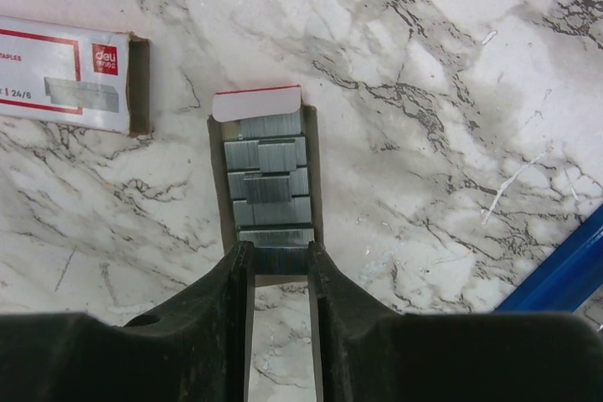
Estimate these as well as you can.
Compared with the fingertips, the red-and-white box at column 34, row 70 sits off to the side by 92mm left.
The gripper's remaining advance to be level with the red-and-white box at column 34, row 70 is 43mm.
